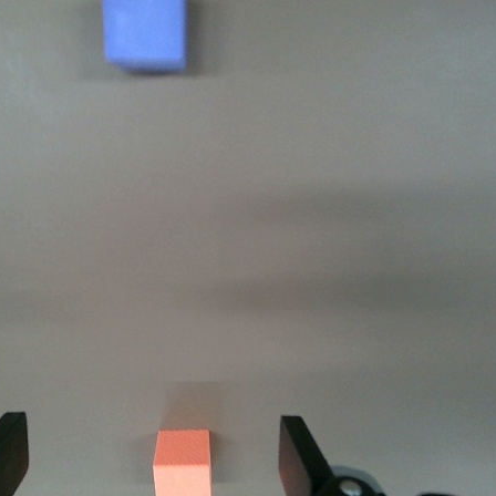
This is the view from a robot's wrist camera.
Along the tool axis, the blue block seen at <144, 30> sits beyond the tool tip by 181 mm.
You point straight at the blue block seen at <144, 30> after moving 18 mm left and 218 mm up.
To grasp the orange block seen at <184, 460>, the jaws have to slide right.
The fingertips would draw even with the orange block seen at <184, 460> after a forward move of 280 mm.
